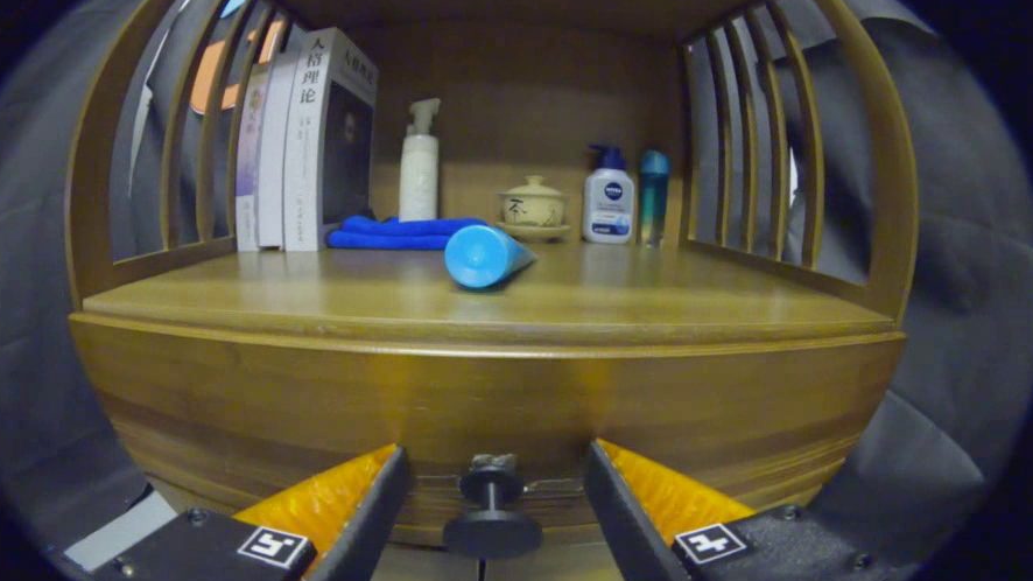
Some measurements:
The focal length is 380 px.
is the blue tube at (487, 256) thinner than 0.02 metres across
No.
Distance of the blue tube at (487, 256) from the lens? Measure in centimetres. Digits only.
17.1
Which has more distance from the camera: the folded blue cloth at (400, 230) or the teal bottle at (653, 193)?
teal bottle
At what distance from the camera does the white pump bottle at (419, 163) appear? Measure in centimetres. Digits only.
39.7
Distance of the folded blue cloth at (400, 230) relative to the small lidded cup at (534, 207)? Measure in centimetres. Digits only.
14.5
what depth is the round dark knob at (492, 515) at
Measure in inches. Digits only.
4.0
